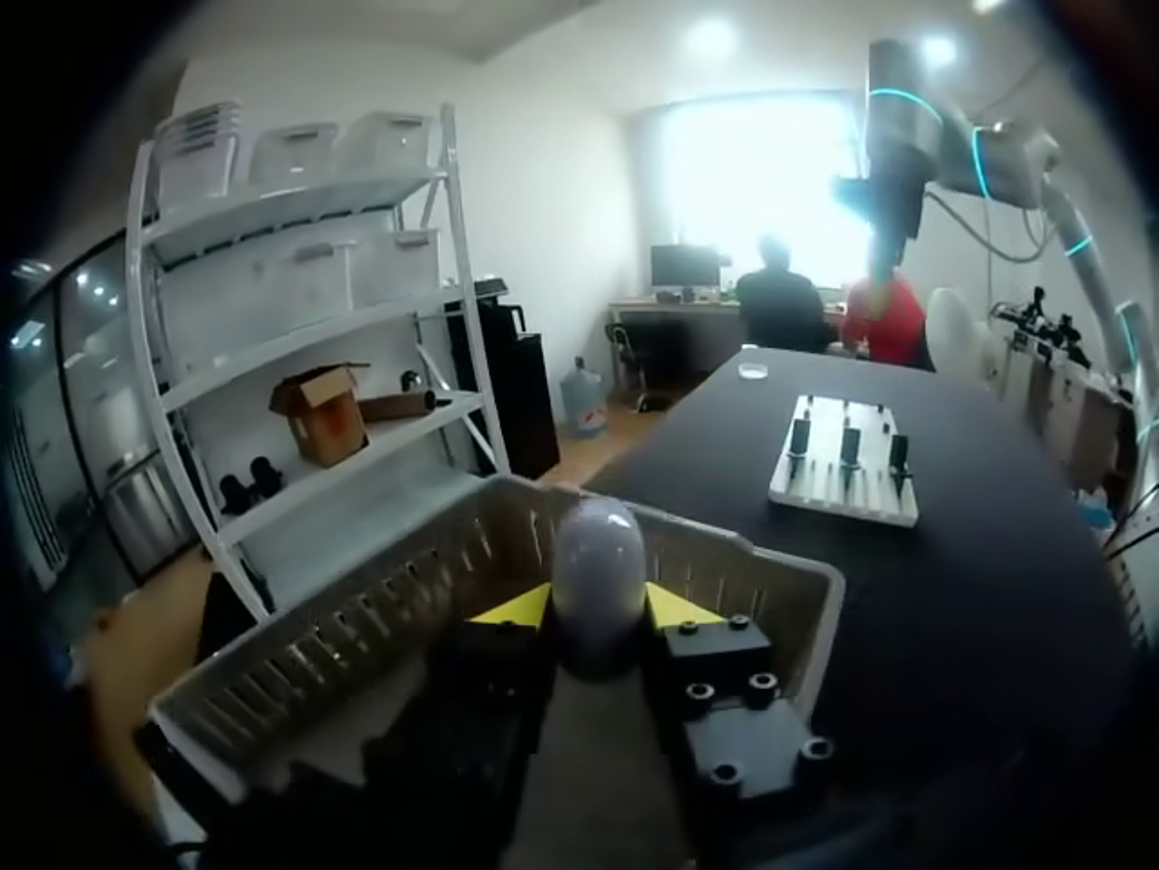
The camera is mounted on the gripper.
I'm wondering whether the case is less wide than 4.6 centimeters.
Yes

Camera distance of the case (cm)?
9

